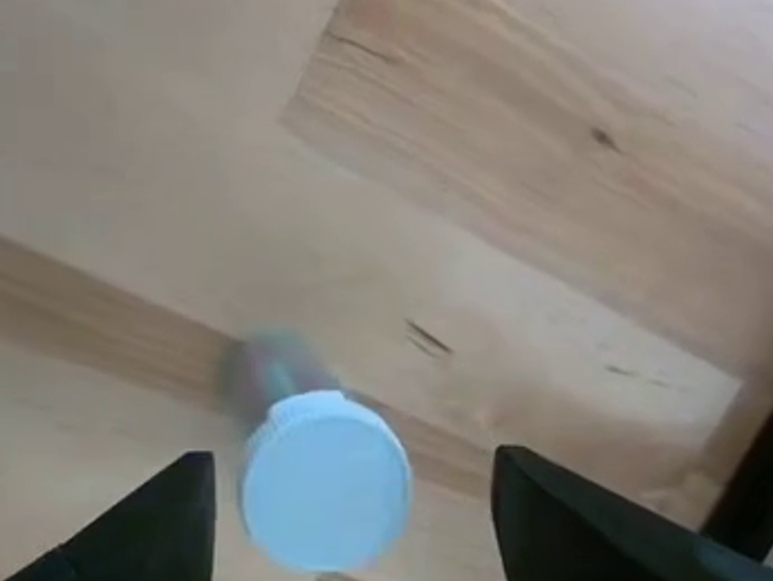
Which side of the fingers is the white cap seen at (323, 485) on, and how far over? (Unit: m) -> Left 0.007 m
